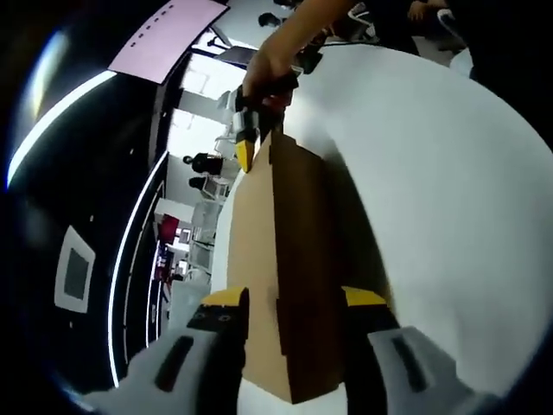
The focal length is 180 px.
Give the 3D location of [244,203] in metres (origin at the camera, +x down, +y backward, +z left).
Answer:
(-0.009, -0.252, 0.063)

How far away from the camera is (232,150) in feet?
12.41

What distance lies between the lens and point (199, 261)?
2106mm

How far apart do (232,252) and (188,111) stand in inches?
209.30

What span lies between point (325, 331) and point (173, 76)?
507.2 cm

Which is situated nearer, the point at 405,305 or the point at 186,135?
the point at 405,305

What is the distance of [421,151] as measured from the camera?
13.5 centimetres

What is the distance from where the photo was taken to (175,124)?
410.8 cm

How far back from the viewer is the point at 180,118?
401.4cm

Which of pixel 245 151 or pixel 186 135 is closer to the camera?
pixel 245 151

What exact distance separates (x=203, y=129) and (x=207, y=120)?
301 mm

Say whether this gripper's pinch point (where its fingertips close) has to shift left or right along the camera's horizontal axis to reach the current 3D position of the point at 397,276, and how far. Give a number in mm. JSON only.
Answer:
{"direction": "right", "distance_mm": 97}

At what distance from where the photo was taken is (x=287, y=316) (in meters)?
0.11

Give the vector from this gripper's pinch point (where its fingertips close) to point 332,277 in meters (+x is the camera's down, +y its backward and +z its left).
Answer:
(0.012, -0.033, -0.043)

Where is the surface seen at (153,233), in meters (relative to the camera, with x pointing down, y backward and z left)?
(0.827, -4.965, 4.658)

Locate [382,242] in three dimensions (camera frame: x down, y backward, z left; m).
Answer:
(0.031, -0.156, -0.089)

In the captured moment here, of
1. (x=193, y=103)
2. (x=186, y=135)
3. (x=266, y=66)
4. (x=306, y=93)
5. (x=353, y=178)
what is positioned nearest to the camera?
(x=353, y=178)

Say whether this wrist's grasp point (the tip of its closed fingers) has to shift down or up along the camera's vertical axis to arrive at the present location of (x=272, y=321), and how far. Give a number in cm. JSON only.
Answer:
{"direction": "down", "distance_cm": 2.6}

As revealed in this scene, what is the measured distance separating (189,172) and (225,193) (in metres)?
2.70

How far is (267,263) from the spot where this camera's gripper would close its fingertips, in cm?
2.4

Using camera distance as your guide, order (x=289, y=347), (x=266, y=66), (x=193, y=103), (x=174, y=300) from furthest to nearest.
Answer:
1. (x=193, y=103)
2. (x=174, y=300)
3. (x=266, y=66)
4. (x=289, y=347)

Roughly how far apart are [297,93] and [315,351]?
615 millimetres

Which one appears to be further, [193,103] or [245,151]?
[193,103]

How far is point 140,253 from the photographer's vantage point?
4.09m

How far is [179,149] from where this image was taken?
15.298 ft

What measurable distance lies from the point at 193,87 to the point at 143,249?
4955mm

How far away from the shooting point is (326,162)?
0.27 metres
